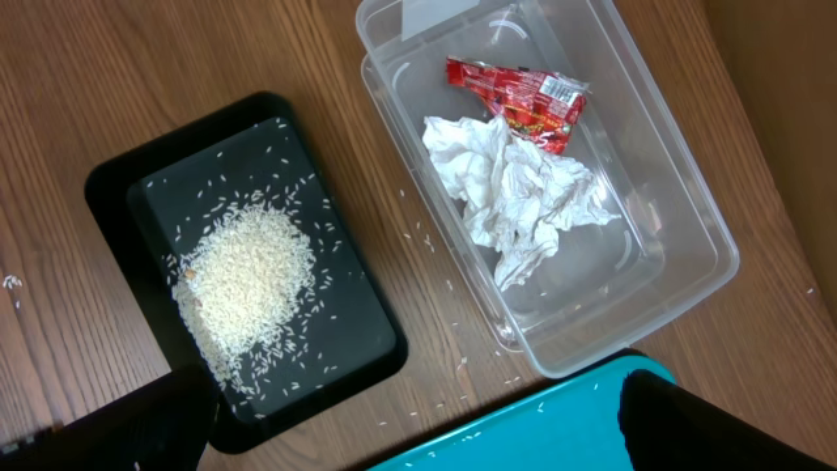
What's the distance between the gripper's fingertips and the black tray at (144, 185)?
395 mm
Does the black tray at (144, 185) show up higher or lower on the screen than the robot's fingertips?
Higher
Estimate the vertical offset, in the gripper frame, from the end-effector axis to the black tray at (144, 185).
56 mm down
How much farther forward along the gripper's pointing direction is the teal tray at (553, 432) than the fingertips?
218 mm
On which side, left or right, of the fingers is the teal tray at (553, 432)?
Right
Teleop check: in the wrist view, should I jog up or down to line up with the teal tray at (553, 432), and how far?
283 mm down
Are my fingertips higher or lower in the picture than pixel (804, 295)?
Lower
